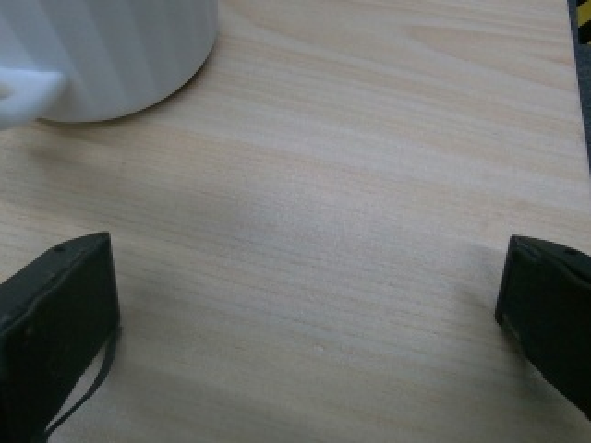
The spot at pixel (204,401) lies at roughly 8.9 cm from the camera.
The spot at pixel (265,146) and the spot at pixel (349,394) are 7.2 cm apart.
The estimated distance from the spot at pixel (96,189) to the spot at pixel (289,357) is 7.2 cm.
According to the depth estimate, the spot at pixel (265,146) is 12.2 cm from the camera.
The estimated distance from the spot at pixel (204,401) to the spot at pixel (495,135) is 11.3 cm.
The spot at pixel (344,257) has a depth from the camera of 10.7 cm.
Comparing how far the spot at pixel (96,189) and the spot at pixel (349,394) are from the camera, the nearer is the spot at pixel (349,394).
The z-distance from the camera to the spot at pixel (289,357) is 9.5 cm.
